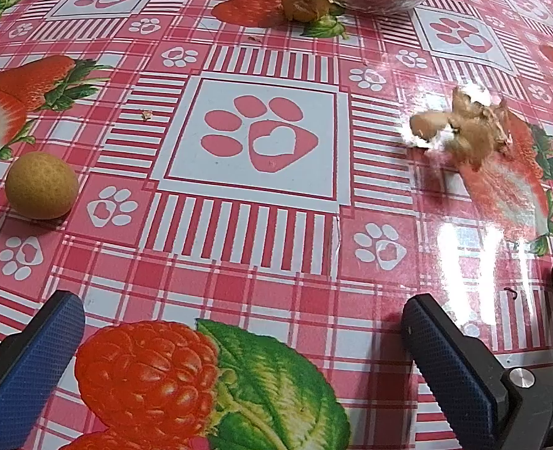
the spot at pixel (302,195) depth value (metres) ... 0.141
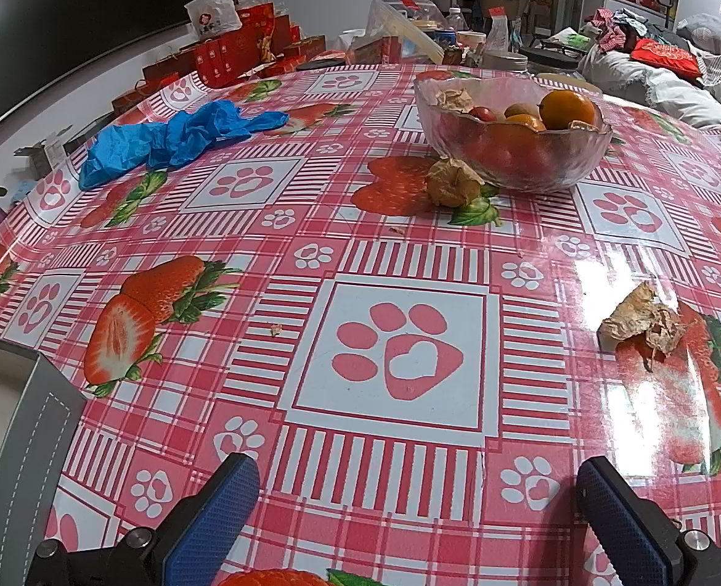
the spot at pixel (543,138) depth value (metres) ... 0.169
